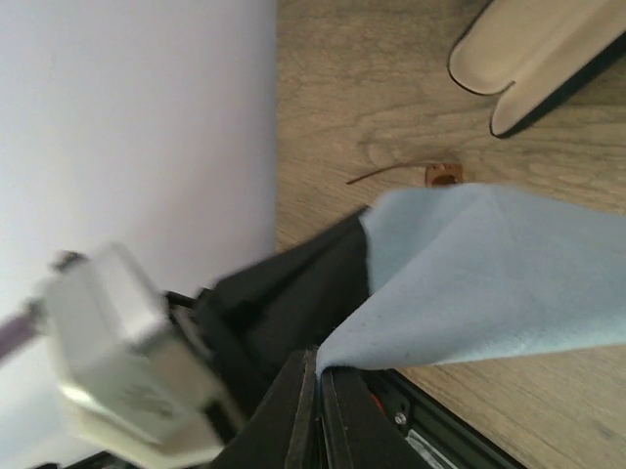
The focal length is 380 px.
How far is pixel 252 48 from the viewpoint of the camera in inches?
25.17

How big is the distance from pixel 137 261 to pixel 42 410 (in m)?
0.290

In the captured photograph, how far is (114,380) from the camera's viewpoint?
3.38 inches

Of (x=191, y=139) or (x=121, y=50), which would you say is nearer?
(x=121, y=50)

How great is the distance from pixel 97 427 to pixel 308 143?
519 millimetres

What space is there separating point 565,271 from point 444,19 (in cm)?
32.4

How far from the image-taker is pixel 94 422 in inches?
3.48

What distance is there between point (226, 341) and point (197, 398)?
0.034 metres

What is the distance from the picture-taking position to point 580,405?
1.055 feet

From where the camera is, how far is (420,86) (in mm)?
395

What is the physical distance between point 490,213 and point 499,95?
0.798ft

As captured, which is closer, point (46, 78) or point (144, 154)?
point (46, 78)

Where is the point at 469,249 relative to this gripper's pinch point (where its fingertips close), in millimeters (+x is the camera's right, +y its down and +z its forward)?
(53, -29, 36)

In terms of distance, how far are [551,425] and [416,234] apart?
309 millimetres

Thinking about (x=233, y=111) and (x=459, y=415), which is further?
(x=233, y=111)

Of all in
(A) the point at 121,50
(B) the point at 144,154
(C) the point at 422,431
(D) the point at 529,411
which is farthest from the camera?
(B) the point at 144,154

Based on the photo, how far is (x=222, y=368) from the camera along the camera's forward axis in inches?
5.47

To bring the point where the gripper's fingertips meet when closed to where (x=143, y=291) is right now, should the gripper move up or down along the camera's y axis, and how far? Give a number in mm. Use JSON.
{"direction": "up", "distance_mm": 20}

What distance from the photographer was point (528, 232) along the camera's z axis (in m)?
0.133

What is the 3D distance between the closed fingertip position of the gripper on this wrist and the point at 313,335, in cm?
4.9

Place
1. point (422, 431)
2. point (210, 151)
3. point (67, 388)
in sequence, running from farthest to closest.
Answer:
point (210, 151)
point (422, 431)
point (67, 388)

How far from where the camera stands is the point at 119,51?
1.736ft

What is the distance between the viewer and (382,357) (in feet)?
0.303

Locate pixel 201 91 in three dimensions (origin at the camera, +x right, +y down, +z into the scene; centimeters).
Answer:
(-17.6, -23.1, 61.2)

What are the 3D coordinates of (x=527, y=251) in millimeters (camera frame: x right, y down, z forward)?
(73, 6, 129)

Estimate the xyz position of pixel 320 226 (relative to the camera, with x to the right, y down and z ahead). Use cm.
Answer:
(1.4, -1.3, 58.5)

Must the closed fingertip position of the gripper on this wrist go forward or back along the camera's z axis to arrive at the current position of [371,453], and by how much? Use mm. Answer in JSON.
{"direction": "back", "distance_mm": 43}
